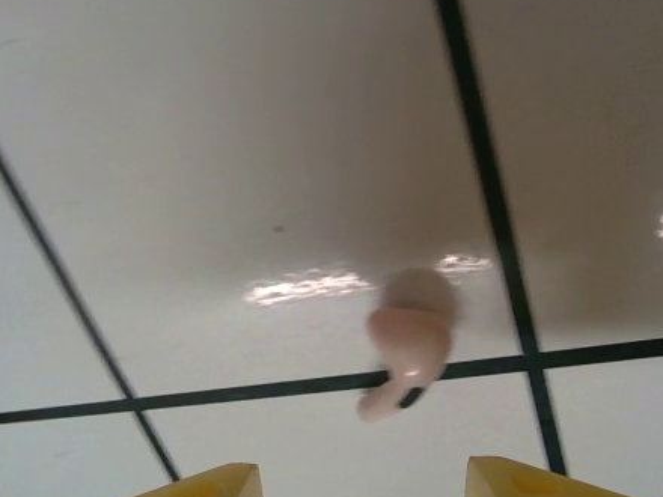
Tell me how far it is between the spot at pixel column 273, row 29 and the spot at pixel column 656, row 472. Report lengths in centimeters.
Estimated: 11.3 centimeters.
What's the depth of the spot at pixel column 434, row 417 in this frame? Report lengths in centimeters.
Approximately 12.7 centimeters.
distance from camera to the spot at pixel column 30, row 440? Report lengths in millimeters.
About 173 millimeters.
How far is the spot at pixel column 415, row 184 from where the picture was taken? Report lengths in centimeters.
Roughly 10.6 centimeters.
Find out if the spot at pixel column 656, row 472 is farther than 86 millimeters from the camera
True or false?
True.
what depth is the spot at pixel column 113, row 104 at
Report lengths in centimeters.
It's roughly 11.6 centimeters from the lens.
